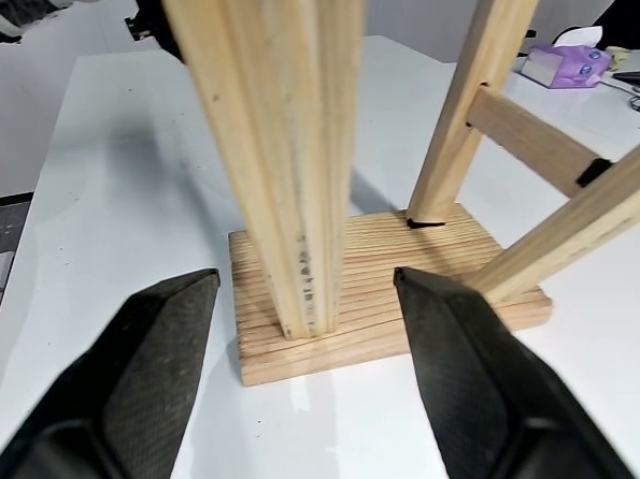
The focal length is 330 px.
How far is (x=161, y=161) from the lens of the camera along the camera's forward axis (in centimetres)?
40.2

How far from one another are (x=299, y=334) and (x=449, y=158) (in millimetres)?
167

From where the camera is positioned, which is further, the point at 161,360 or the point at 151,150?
the point at 151,150

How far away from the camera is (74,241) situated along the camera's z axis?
0.31 m

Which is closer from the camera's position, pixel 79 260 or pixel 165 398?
pixel 165 398

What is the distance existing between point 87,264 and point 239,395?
7.47 inches

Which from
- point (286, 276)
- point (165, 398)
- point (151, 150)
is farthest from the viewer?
point (151, 150)

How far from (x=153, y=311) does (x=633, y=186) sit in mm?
166

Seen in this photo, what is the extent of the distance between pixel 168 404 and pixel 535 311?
0.831 ft

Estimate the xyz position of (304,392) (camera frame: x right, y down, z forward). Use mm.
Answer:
(-10, 99, 206)

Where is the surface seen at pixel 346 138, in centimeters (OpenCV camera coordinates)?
(0.7, -2.8, 9.3)

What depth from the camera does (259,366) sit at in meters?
0.19

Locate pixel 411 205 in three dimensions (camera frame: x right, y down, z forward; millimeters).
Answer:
(82, -30, 294)

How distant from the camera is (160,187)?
1.198ft

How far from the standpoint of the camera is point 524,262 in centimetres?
17.4

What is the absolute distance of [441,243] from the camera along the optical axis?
278 millimetres

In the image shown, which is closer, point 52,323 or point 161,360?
point 161,360

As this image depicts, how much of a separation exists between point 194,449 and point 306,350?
82 mm

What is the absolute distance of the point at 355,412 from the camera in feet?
0.65

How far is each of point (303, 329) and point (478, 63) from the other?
0.610 feet

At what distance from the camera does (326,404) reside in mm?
201

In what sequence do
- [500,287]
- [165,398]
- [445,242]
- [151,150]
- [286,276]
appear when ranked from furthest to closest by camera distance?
[151,150], [445,242], [500,287], [286,276], [165,398]

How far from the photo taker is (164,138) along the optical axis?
0.44 metres
